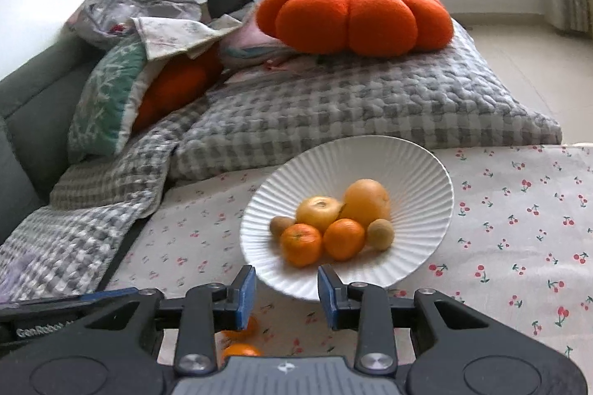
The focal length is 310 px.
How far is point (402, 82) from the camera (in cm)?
37.4
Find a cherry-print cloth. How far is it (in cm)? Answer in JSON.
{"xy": [527, 252], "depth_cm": 21.7}
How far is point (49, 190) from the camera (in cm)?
72.6
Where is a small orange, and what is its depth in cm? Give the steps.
Location: (345, 236)
Endpoints: (329, 254), (359, 224)
Size in pixels = sqrt((359 - 329)^2 + (254 - 224)^2) = 42 px
Real size ≈ 3.7 cm
Depth = focal length * real size / size in pixels = 310 * 3.7 / 42 = 27.3 cm
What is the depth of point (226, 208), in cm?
42.5
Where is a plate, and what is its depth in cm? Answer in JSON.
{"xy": [417, 181], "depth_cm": 28.9}
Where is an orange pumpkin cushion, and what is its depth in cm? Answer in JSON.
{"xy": [366, 13], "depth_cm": 38.6}
